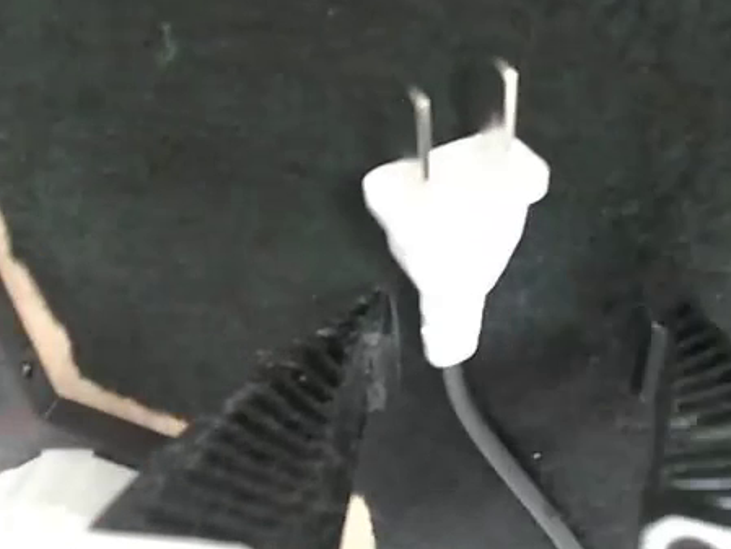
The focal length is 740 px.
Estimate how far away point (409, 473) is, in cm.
14.4
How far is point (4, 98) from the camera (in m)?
0.111
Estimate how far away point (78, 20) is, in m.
0.104
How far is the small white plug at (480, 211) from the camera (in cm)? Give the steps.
Actual size: about 2.5 cm
Edges: (387, 242), (545, 190)
Apparent size = sqrt((545 - 387)^2 + (242 - 190)^2) = 166 px
Distance = focal length * actual size / apparent size = 740 * 2.5 / 166 = 11.1 cm
